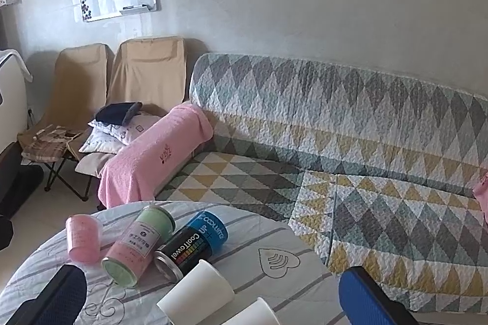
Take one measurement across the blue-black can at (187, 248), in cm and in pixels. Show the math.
True size ≈ 12.2 cm
Endpoints: (162, 271), (220, 220)
Apparent size = √((220 − 162)² + (271 − 220)²) = 77 px
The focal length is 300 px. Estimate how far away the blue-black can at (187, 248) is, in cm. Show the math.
Distance = focal length × true size / apparent size = 300 × 12.2 / 77 = 47.5 cm
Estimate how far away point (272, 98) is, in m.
1.326
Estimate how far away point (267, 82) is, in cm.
132.8
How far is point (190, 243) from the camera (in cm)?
44.8
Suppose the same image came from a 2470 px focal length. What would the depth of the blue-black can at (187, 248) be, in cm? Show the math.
Distance = focal length × true size / apparent size = 2470 × 12.2 / 77 = 391.4 cm
